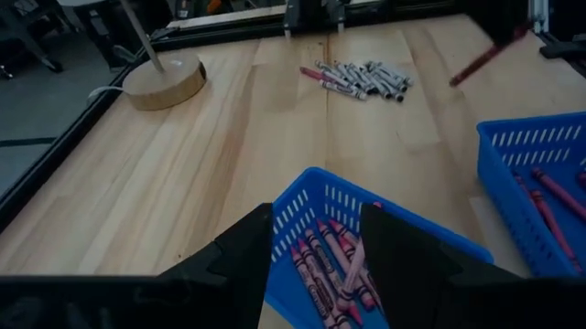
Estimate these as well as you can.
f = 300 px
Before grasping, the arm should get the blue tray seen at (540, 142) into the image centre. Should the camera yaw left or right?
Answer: right
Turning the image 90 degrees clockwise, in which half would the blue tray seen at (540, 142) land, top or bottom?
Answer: bottom
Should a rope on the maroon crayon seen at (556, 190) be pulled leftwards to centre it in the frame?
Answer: yes
